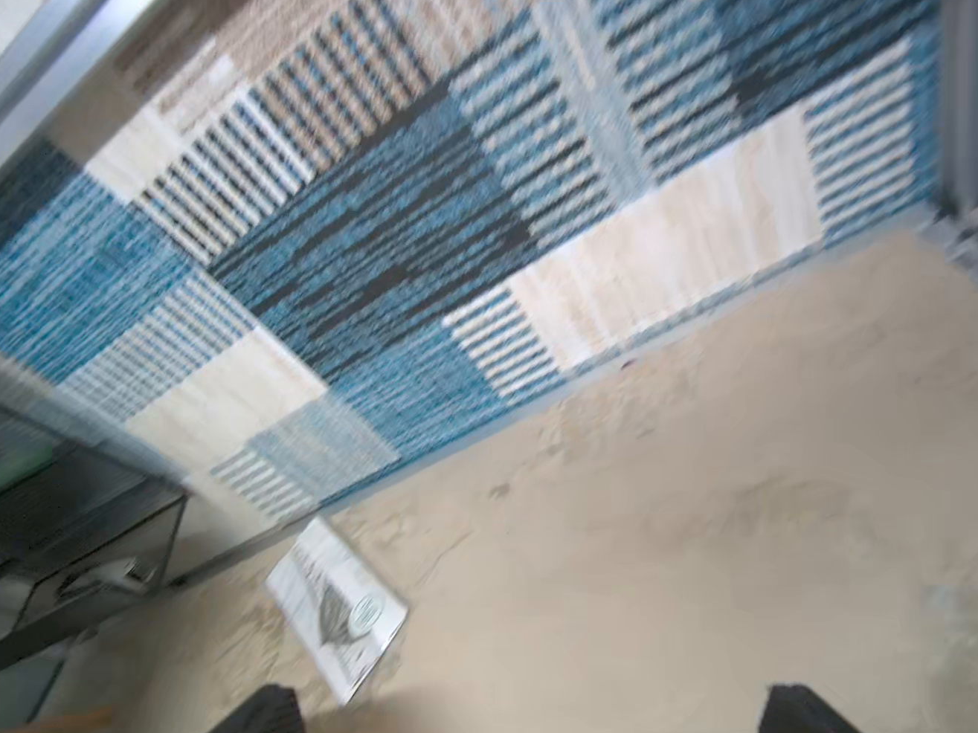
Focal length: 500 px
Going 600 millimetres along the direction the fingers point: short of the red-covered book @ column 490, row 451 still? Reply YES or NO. I don't see a red-covered book.
